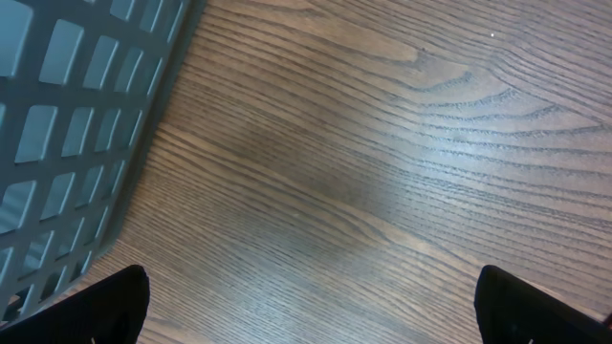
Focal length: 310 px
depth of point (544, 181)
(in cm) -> About 21.9 centimetres.
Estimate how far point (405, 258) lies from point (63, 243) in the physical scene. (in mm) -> About 237 millimetres.
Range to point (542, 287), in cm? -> About 22.7 centimetres.
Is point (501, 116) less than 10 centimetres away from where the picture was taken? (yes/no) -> No.
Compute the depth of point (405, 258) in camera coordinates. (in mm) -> About 238 millimetres.
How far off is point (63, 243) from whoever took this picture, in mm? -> About 197 millimetres.
